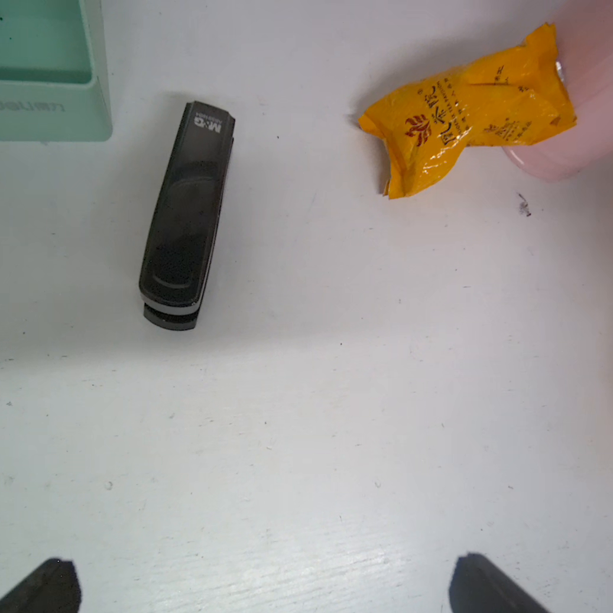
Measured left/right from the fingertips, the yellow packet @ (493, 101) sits 12.1 cm to the right.
